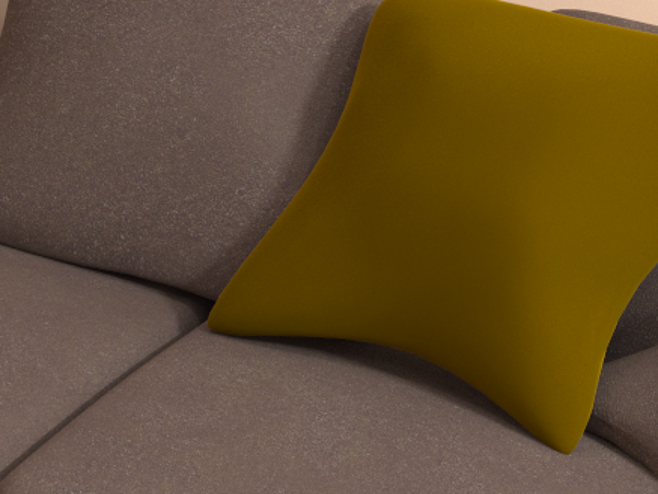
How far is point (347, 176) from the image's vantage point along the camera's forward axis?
1.71m

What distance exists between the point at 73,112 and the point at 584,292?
0.80m

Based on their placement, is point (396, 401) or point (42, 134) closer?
point (396, 401)

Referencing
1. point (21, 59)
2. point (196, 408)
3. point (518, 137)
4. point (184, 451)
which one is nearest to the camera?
point (184, 451)

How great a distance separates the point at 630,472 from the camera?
1.47m

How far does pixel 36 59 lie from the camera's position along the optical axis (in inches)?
77.9

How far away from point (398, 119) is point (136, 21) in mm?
470

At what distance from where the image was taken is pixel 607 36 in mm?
1725

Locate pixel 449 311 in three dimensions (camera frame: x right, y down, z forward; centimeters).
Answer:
(14, 8, 158)

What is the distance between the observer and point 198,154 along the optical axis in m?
1.86

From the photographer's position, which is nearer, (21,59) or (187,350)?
(187,350)

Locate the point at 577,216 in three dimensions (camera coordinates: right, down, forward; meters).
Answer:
(0.28, -0.03, 1.53)

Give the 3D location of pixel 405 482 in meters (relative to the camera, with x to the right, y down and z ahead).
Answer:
(0.08, 0.24, 1.35)

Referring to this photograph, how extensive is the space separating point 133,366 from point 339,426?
317 millimetres

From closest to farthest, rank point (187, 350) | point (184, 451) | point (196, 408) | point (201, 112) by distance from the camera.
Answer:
point (184, 451) < point (196, 408) < point (187, 350) < point (201, 112)

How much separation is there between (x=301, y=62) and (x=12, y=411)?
745 mm

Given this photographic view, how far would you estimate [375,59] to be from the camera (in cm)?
179

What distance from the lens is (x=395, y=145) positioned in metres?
1.66

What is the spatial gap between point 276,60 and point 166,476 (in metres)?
0.78

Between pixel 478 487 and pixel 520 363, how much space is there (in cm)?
20

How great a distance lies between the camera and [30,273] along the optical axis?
1.84 meters

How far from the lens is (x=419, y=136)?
1.64 m
